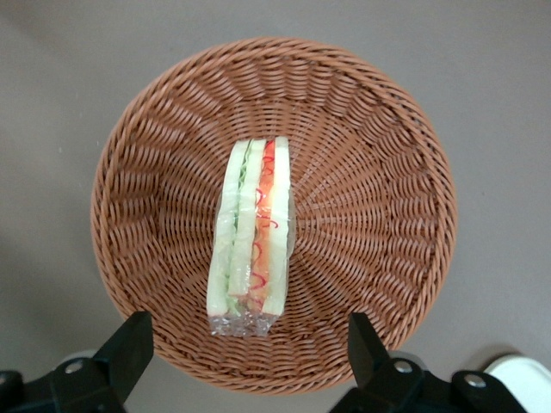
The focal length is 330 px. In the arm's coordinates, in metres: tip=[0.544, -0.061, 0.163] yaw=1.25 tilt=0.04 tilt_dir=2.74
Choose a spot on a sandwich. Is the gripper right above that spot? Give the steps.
Sandwich: at (252, 237)
Spot straight below the gripper: (257, 289)
Error right in the picture ≈ -0.004 m
Error up in the picture ≈ 0.027 m
Picture right, in the arm's axes = (cos(yaw), sin(yaw)) = (cos(1.25), sin(1.25)) = (0.315, 0.949)
Picture up, in the arm's axes = (-sin(yaw), cos(yaw)) = (-0.949, 0.315)
Move = error right · picture right + error up · picture up = -0.004 · (0.315, 0.949) + 0.027 · (-0.949, 0.315) = (-0.027, 0.005) m
Goal = tip + move = (0.544, -0.061) + (-0.027, 0.005) = (0.517, -0.056) m
Distance to move = √((-0.027)² + 0.005²) = 0.027 m
Lined up (within 0.02 m)? 0.027 ≥ 0.02, so no
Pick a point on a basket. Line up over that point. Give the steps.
Basket: at (369, 172)
Spot straight below the gripper: (257, 289)
Error right in the picture ≈ 0.097 m
Error up in the picture ≈ 0.068 m
Picture right, in the arm's axes = (cos(yaw), sin(yaw)) = (cos(1.25), sin(1.25)) = (0.315, 0.949)
Picture up, in the arm's axes = (-sin(yaw), cos(yaw)) = (-0.949, 0.315)
Move = error right · picture right + error up · picture up = 0.097 · (0.315, 0.949) + 0.068 · (-0.949, 0.315) = (-0.034, 0.113) m
Goal = tip + move = (0.544, -0.061) + (-0.034, 0.113) = (0.510, 0.052) m
Distance to move = √((-0.034)² + 0.113²) = 0.118 m
Lined up before moving (within 0.02 m)? 0.118 ≥ 0.02, so no
